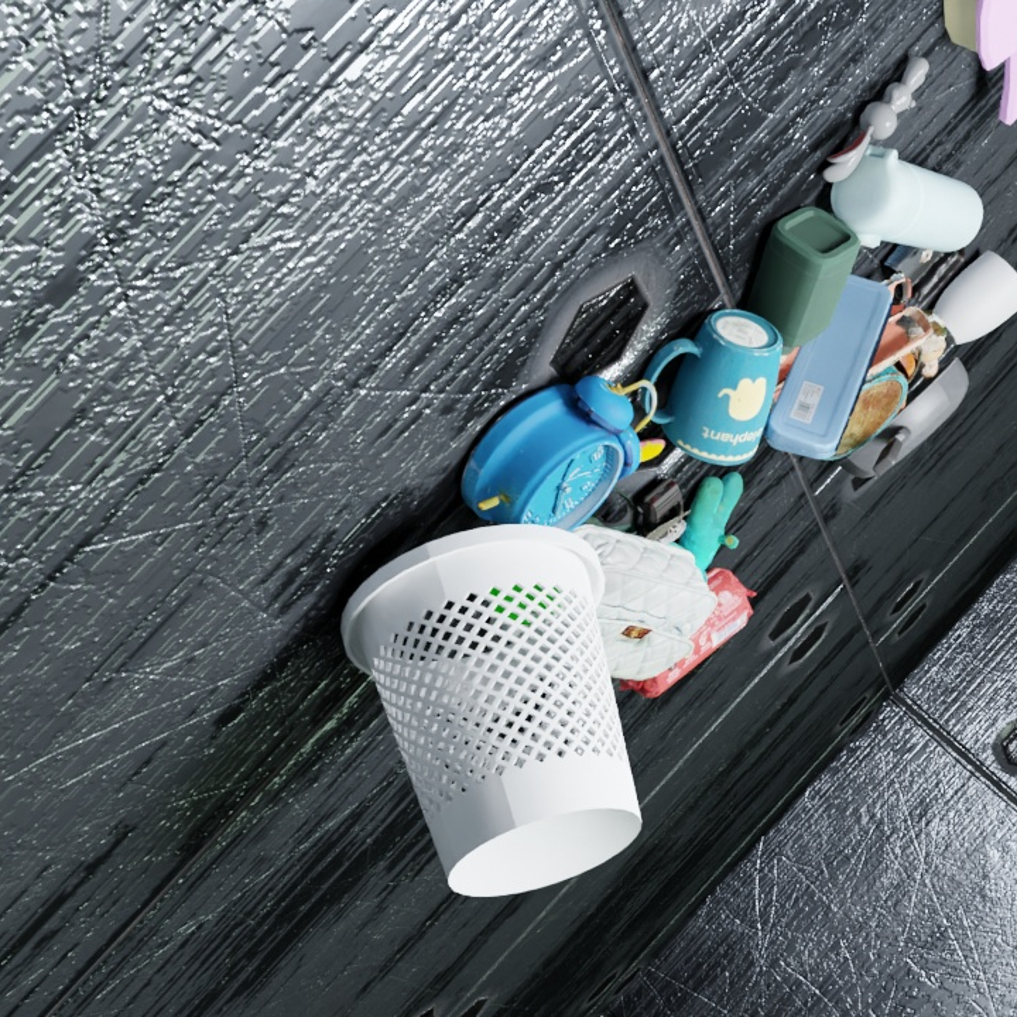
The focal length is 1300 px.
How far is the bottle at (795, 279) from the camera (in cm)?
105.4
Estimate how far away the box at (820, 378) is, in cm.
111.7
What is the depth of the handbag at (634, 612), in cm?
113.9
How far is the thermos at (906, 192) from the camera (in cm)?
110.0
